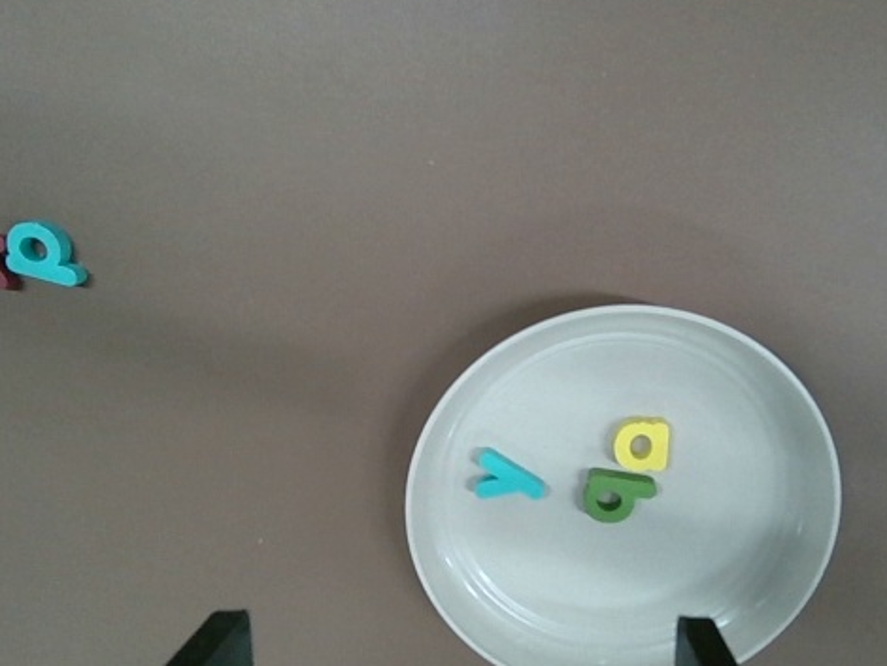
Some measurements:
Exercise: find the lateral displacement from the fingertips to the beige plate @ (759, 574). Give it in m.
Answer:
0.131 meters right, approximately.
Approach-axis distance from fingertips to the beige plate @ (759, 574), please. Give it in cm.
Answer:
Approximately 18.5 centimeters.
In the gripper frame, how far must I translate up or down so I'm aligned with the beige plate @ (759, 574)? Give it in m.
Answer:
The gripper should go 0.064 meters down.
